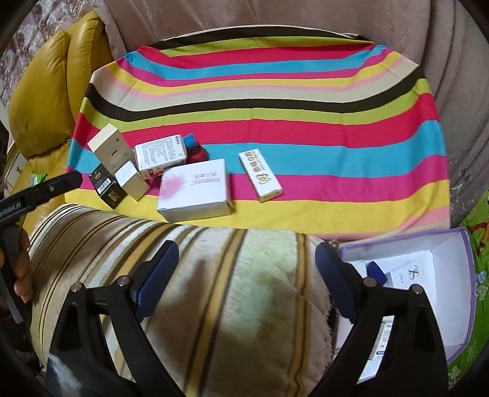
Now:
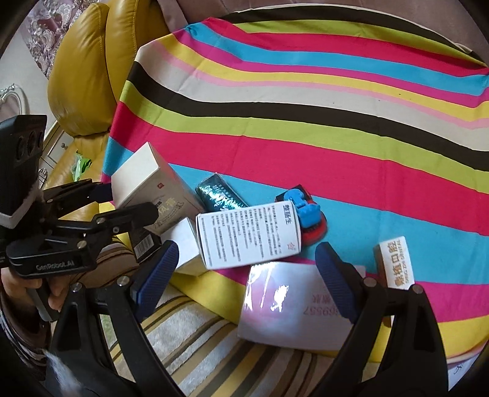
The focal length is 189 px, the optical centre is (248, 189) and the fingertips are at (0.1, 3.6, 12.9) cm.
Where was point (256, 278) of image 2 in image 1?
[166, 176]
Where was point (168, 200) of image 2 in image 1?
[120, 149]
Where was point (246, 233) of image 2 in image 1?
[158, 150]
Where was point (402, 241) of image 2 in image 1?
[256, 150]
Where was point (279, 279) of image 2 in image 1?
[178, 173]
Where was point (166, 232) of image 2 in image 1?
[118, 171]
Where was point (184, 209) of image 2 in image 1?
[128, 157]
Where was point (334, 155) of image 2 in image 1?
[217, 123]
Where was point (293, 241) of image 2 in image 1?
[181, 152]
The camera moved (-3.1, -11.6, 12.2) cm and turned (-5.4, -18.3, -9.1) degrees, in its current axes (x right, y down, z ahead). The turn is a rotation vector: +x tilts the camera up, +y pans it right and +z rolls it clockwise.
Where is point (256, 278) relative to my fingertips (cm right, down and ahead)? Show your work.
In image 1: (166, 176)
Lens distortion: too large to triangulate
Depth ≈ 12.7 cm
Right of the camera ≈ 0.6 cm
Down from the camera ≈ 6.5 cm
From the fingertips = (right, down, depth) - fingertips = (0.6, 6.5, 12.7) - (0.1, 3.6, 12.9) = (0.5, 2.9, -0.2) cm
Between the fingers? no
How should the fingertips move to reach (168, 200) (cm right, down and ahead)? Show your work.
In image 1: (120, 149)
Lens distortion: too large to triangulate
Depth ≈ 14.3 cm
Right of the camera ≈ -6.4 cm
Down from the camera ≈ 0.8 cm
From the fingertips = (right, down, depth) - fingertips = (-6.4, 0.8, 14.3) - (0.1, 3.6, 12.9) = (-6.5, -2.8, 1.4) cm
Between the fingers? no
